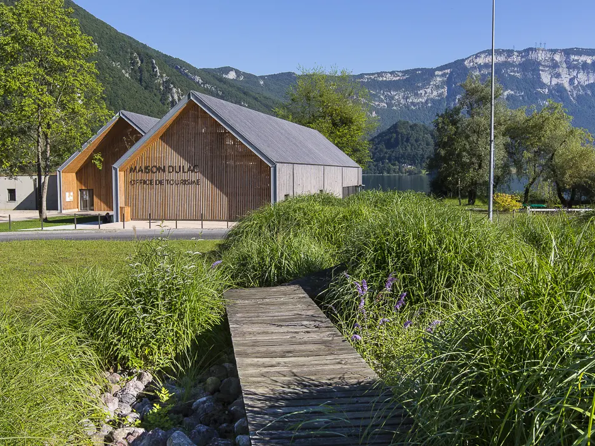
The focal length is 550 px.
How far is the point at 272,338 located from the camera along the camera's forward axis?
19.2 feet

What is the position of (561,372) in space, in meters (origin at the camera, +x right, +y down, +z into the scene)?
(1.24, 0.70, 2.63)

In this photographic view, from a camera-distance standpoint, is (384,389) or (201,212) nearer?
(384,389)

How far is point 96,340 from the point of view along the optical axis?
6119 millimetres

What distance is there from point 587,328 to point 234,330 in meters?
3.97

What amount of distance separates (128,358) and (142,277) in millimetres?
986

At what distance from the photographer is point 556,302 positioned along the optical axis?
11.0ft

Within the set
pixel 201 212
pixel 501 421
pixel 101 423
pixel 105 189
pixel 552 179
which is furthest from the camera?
pixel 552 179

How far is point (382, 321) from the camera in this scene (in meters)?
6.29

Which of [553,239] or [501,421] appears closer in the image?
[501,421]

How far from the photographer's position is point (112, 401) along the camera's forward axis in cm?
578

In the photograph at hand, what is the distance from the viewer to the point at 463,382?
3.00 metres

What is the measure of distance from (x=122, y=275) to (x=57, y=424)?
444cm

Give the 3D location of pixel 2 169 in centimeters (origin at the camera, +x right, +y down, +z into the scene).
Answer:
(-1862, -337, 3370)

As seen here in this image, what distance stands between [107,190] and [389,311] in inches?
1393

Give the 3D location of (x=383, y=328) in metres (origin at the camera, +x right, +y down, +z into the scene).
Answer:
(0.91, 1.13, 5.86)

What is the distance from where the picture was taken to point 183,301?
6.63 meters

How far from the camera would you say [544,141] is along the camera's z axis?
47.0 meters

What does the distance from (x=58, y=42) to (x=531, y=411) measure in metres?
35.1

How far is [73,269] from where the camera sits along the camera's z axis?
12107 mm

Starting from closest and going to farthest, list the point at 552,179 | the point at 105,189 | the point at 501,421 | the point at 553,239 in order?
the point at 501,421 → the point at 553,239 → the point at 105,189 → the point at 552,179

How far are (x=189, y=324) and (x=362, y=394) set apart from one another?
9.39ft

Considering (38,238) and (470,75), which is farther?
(470,75)
